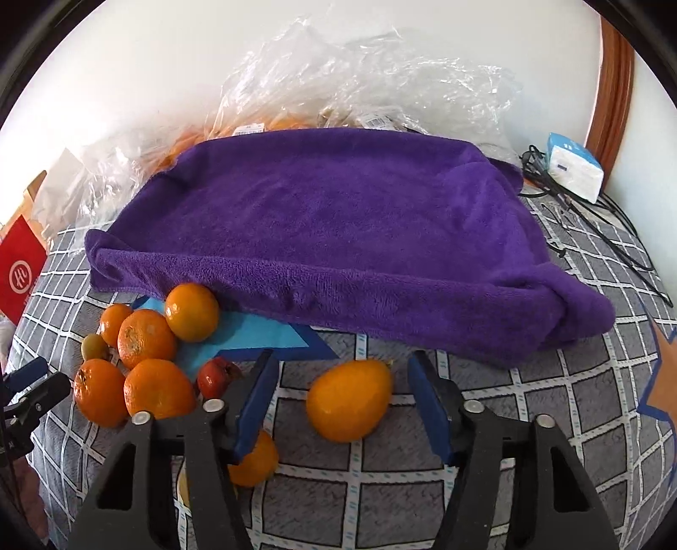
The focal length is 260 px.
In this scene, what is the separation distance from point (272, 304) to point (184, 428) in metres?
0.08

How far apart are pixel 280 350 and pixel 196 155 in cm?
26.4

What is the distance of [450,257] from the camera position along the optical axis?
0.525 ft

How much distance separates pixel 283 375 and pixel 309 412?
0.03m

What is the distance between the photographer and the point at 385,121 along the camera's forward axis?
26.0 centimetres

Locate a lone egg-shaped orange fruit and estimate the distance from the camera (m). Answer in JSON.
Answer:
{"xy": [349, 398], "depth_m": 0.094}

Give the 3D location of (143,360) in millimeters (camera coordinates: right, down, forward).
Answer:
(-99, 36, 97)

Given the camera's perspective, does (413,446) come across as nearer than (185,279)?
Yes

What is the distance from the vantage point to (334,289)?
0.385 feet

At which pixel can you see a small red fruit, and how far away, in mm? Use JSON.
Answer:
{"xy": [218, 377], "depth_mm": 105}

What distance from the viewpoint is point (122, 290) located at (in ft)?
0.53

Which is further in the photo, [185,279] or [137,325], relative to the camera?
[185,279]

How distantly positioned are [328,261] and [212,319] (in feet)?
0.26

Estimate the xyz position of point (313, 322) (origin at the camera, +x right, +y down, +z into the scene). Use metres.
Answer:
(-0.016, 0.018, 0.137)

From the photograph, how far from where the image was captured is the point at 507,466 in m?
0.08

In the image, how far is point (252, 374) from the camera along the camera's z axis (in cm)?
8.8

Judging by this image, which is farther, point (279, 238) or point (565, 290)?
point (279, 238)

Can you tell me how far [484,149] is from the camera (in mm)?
274

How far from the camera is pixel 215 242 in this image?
0.18 meters
